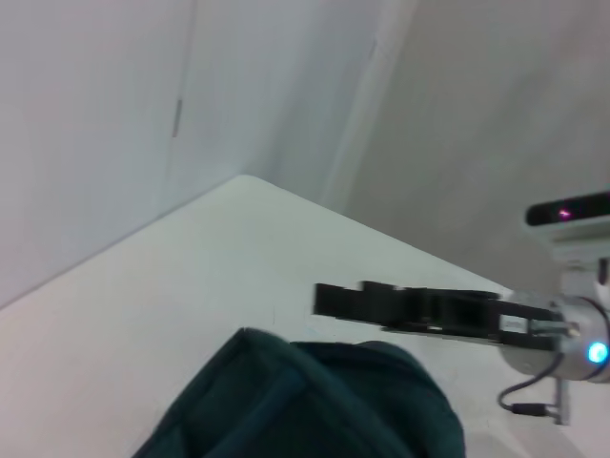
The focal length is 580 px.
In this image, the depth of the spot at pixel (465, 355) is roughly 62.4 cm.
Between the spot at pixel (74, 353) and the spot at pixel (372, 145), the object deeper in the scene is the spot at pixel (372, 145).
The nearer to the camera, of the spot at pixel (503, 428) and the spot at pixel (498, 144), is the spot at pixel (503, 428).
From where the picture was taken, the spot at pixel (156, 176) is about 61.2 cm away.
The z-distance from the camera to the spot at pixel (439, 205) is 159.5 cm.
